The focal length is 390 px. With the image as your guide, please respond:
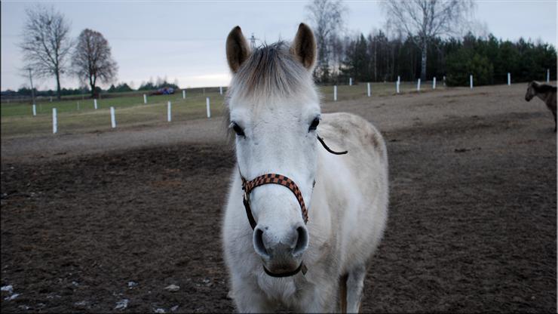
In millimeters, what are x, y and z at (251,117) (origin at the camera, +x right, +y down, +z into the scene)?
(-134, -193, 1884)

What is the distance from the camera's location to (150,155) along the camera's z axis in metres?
10.9

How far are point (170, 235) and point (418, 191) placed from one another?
14.4 feet

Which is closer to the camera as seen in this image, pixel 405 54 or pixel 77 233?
pixel 77 233

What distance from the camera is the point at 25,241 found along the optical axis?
5336mm

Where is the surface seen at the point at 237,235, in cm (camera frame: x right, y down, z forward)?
(-25, 47, 235)

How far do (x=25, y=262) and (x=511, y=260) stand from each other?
566 centimetres

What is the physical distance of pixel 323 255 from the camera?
2365mm

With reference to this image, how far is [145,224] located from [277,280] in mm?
4183

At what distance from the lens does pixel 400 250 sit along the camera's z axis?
4.72m

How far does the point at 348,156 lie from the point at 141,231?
3.61 meters

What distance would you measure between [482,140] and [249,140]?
11252mm

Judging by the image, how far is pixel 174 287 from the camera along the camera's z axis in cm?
405

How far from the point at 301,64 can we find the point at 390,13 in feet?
14.1

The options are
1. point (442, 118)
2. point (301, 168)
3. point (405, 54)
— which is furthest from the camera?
point (405, 54)

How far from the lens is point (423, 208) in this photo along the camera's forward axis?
6.11 metres

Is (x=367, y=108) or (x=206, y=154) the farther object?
(x=367, y=108)

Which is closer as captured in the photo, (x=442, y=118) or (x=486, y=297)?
(x=486, y=297)

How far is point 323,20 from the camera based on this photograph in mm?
4582

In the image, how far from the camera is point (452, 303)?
3.59 meters

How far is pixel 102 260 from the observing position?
15.5 feet

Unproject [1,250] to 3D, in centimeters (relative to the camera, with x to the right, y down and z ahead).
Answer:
(-363, 123, 504)

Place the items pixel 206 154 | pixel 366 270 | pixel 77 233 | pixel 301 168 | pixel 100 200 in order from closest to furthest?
1. pixel 301 168
2. pixel 366 270
3. pixel 77 233
4. pixel 100 200
5. pixel 206 154
